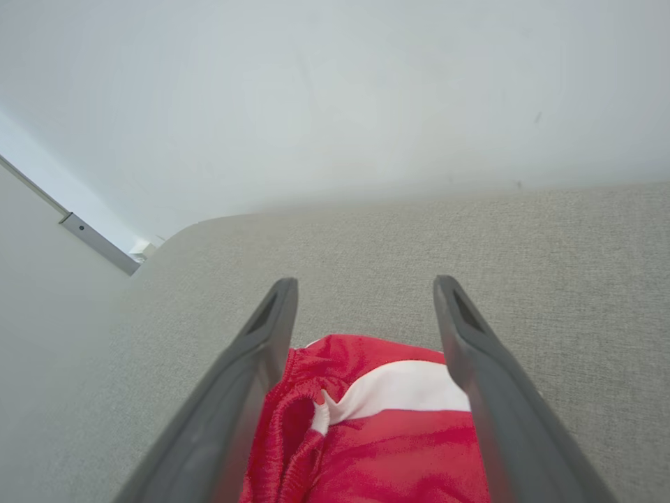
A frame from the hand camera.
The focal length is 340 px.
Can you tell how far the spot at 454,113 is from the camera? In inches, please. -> The depth is 16.9 in.
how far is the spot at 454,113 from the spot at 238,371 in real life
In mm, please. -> Close to 441 mm.
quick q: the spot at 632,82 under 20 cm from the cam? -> Nope.
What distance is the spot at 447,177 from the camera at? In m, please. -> 0.496 m from the camera.
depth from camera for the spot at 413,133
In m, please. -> That's 0.475 m.
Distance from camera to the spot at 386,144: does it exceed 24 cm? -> Yep.
